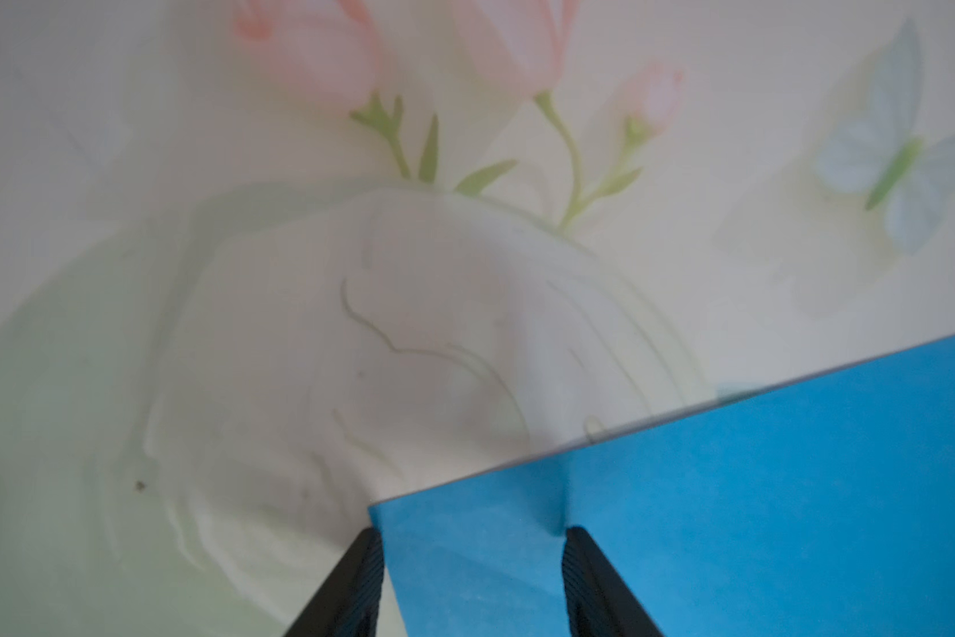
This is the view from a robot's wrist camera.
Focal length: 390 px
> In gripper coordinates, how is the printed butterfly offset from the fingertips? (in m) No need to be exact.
0.09 to the right, 0.08 up, 0.03 forward
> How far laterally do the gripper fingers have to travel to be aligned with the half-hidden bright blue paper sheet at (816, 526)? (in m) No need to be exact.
0.09 to the right
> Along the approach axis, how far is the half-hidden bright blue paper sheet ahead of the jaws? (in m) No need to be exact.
0.01
